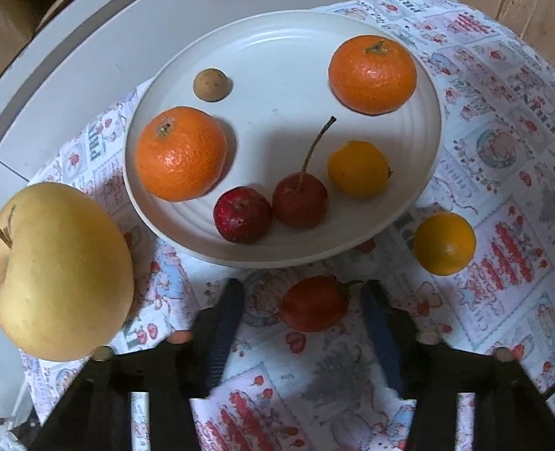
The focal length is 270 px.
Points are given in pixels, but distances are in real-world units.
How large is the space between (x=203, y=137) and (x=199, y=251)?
5.4 cm

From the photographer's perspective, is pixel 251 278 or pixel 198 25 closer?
pixel 251 278

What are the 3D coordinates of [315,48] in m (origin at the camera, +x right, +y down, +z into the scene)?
(0.026, -0.132, 0.172)

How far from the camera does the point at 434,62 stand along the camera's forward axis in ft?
0.511

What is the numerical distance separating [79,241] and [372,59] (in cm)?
16.3

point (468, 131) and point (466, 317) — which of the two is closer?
point (466, 317)

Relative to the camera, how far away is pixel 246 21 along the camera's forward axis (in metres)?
0.173

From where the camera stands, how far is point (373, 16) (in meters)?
0.190

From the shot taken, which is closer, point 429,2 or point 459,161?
point 459,161

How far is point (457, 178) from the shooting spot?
129 millimetres

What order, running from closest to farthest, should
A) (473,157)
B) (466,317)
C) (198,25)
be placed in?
(466,317) < (473,157) < (198,25)

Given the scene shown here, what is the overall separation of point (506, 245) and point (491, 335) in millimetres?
50

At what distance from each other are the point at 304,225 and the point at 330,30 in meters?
0.155

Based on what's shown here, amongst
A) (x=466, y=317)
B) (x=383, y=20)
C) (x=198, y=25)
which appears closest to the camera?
(x=466, y=317)

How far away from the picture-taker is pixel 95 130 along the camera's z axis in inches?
7.60

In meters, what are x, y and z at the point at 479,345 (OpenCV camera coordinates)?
(0.100, 0.063, 0.100)

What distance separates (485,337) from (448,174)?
9.3 cm

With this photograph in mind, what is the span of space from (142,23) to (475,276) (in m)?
0.349

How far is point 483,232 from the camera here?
11.8 cm

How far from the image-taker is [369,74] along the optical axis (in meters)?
0.119

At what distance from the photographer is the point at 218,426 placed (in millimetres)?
109

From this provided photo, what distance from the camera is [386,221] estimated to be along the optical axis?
0.348 ft

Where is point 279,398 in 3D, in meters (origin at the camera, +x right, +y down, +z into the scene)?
(-0.001, 0.082, 0.112)
